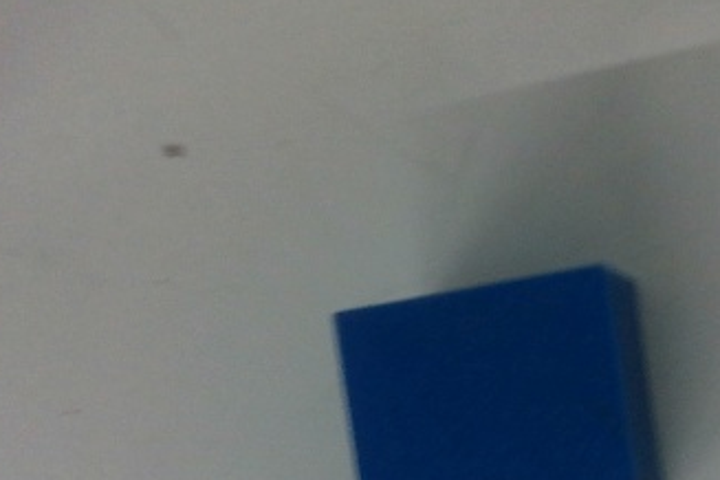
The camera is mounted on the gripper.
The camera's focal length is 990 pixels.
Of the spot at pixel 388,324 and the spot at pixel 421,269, the spot at pixel 421,269 is lower.
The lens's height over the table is 227 millimetres.
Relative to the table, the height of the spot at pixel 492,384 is 53 millimetres.
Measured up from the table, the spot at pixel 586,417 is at 53 millimetres.
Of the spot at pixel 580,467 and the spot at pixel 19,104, the spot at pixel 580,467 is higher.
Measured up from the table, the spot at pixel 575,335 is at 53 millimetres.
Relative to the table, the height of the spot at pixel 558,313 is 53 millimetres.
